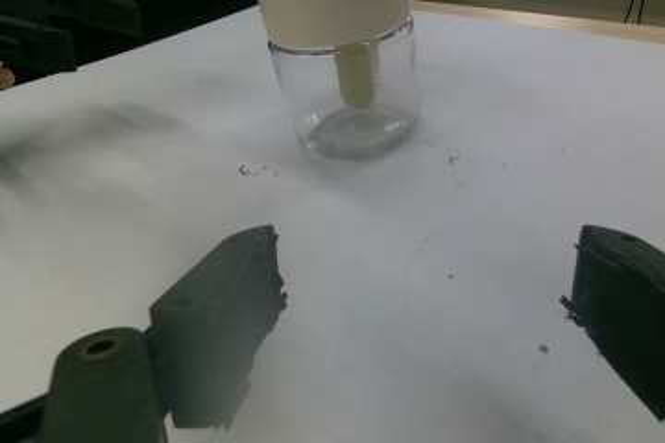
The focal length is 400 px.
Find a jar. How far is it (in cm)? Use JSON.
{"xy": [340, 41], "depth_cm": 19.9}
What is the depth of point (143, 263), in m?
0.203
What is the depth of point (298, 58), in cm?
20.9
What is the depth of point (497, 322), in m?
0.155
